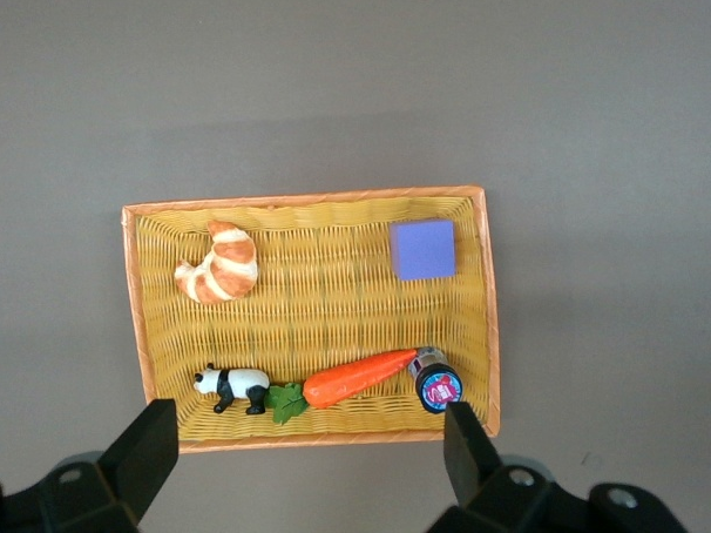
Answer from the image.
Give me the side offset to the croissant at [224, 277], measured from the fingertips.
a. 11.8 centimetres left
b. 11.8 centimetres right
a. 11.8 centimetres left
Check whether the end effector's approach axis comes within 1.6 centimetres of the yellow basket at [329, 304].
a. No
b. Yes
a. No
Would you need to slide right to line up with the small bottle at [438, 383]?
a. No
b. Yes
b. Yes
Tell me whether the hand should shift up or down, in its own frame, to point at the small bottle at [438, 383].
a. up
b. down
b. down
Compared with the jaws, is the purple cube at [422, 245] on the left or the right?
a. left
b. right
b. right
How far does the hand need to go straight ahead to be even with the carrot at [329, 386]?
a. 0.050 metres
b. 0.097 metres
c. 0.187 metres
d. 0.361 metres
d. 0.361 metres
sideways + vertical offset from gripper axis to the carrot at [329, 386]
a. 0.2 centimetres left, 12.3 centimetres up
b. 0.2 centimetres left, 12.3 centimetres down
b. 0.2 centimetres left, 12.3 centimetres down
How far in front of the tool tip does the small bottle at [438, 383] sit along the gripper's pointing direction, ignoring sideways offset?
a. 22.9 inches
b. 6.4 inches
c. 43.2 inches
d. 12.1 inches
d. 12.1 inches
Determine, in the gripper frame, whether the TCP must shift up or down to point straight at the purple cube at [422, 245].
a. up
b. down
a. up
